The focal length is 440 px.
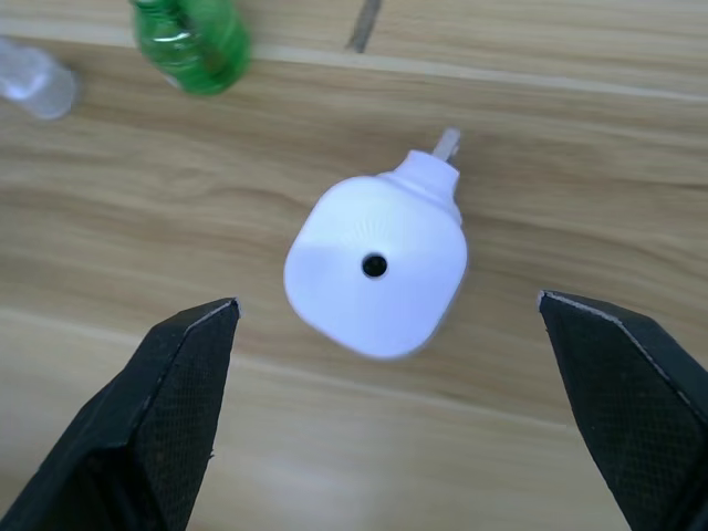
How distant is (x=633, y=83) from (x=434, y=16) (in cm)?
9.3

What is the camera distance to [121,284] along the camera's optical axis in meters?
0.196

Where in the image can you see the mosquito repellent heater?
(376, 269)

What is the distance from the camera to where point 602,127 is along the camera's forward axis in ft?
0.593

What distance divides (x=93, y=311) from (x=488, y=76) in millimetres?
207

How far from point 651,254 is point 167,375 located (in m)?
0.177

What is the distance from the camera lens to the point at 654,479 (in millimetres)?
65

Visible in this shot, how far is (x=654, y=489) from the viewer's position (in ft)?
0.212

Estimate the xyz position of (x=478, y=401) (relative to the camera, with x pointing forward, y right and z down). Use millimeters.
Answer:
(160, 46, 50)

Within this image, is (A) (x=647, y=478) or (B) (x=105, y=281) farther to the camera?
(B) (x=105, y=281)

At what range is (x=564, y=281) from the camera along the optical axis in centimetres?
16.5

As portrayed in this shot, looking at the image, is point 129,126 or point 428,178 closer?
point 428,178

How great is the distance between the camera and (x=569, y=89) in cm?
18.6

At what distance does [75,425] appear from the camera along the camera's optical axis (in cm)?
6.1

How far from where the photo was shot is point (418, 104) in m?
0.194

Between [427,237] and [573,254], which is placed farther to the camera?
[573,254]

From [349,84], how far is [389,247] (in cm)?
11.1

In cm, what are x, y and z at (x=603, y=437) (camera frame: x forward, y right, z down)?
(7.7, 4.4, 3.1)
